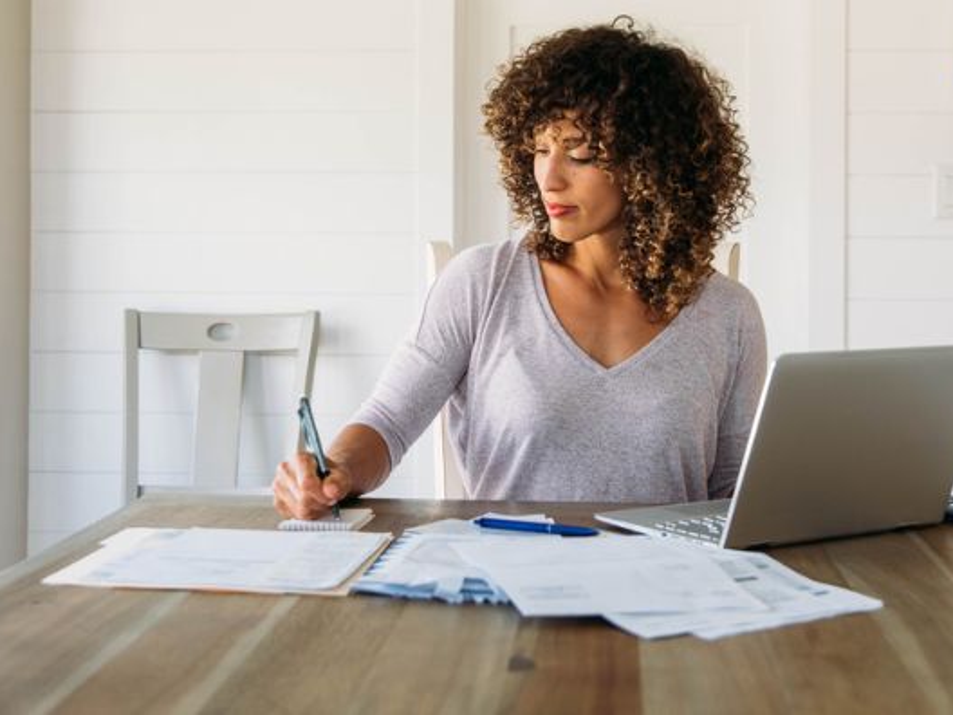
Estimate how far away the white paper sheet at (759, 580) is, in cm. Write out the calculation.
Opposite edges: (605, 618), (882, 604)
Actual size ≈ 21.6 cm
Size in pixels = √((882 − 605)² + (618 − 604)²) = 277 px
Focal length ≈ 1560 px
Depth = focal length × actual size ÷ size in pixels = 1560 × 21.6 ÷ 277 = 121.6 cm
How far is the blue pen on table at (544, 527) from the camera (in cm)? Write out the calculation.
Opposite edges: (474, 522), (598, 532)
Actual size ≈ 11.9 cm
Size in pixels = √((598 − 474)² + (532 − 522)²) = 124 px
Depth = focal length × actual size ÷ size in pixels = 1560 × 11.9 ÷ 124 = 149.7 cm
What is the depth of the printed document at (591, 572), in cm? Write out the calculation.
Opposite edges: (455, 546), (762, 607)
Actual size ≈ 25.1 cm
Size in pixels = √((762 − 455)² + (607 − 546)²) = 313 px
Depth = focal length × actual size ÷ size in pixels = 1560 × 25.1 ÷ 313 = 125.1 cm
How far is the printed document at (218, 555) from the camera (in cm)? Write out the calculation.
Opposite edges: (44, 581), (392, 536)
Actual size ≈ 30.5 cm
Size in pixels = √((392 − 44)² + (581 − 536)²) = 351 px
Depth = focal length × actual size ÷ size in pixels = 1560 × 30.5 ÷ 351 = 135.6 cm
